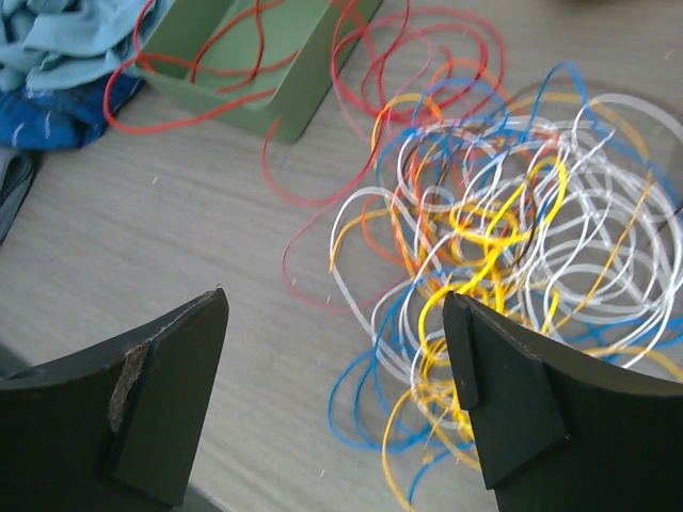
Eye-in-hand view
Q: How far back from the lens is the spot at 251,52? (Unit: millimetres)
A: Roughly 443 millimetres.
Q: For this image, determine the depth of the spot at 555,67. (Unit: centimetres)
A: Somewhere near 33.0 centimetres.
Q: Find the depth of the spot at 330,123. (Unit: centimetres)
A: The camera is 38.2 centimetres from the spot at 330,123.
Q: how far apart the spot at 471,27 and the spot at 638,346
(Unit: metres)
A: Estimated: 0.290 metres.
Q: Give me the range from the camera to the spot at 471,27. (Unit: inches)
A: Estimated at 14.5 inches.
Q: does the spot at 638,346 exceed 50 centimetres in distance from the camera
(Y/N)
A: N
